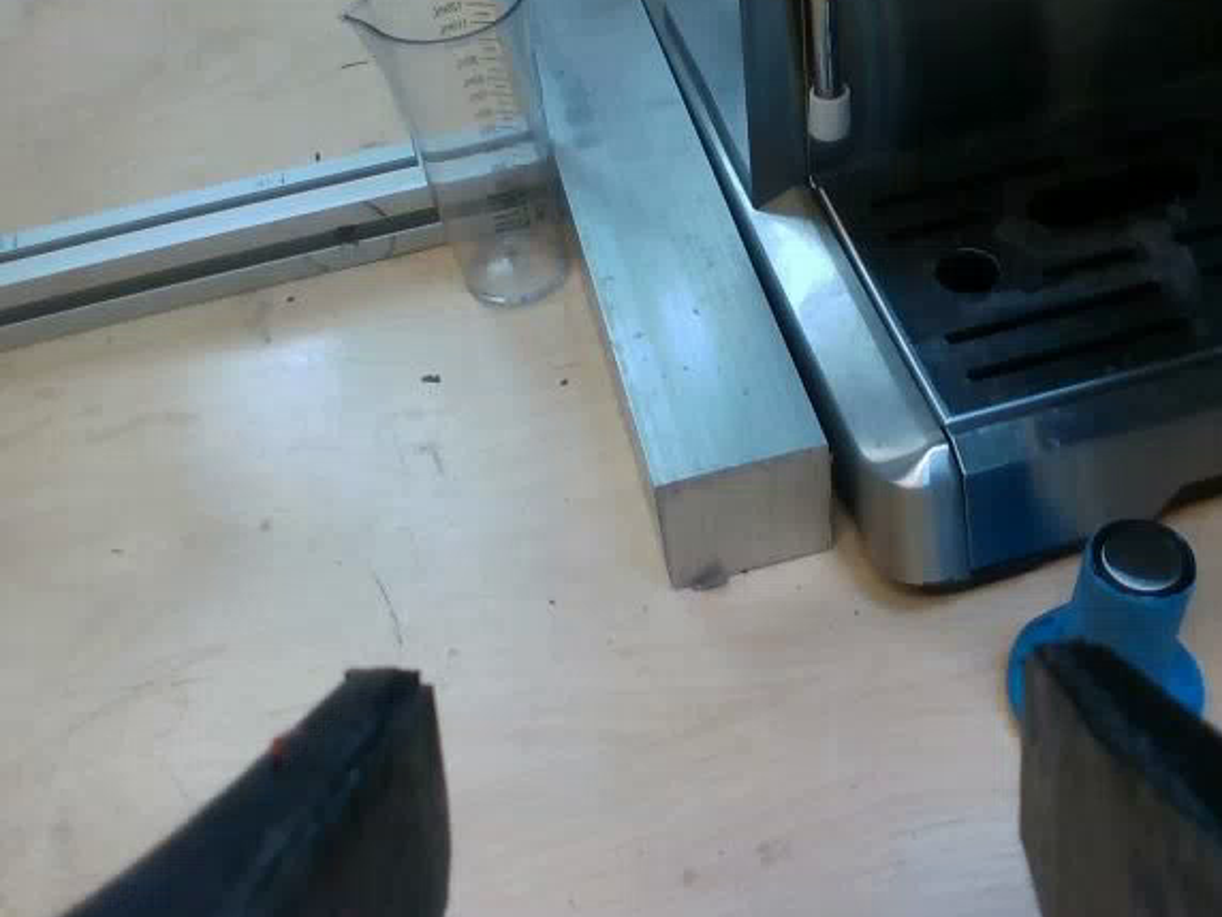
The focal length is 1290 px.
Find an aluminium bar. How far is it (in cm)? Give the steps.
Location: (676, 323)
Endpoints: (583, 255), (729, 214)
Apparent span = √((729 - 583)² + (255 - 214)²) = 152 px
Real span ≈ 5.0 cm
Depth = focal length × real span / apparent span = 1290 × 5.0 / 152 = 42.4 cm
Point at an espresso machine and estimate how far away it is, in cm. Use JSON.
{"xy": [1005, 409], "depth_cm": 35.7}
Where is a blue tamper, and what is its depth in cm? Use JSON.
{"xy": [1118, 605], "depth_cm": 30.3}
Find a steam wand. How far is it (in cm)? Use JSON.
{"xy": [821, 45], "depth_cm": 38.3}
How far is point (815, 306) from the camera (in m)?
0.394
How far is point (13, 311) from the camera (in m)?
0.489
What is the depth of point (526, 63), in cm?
42.1
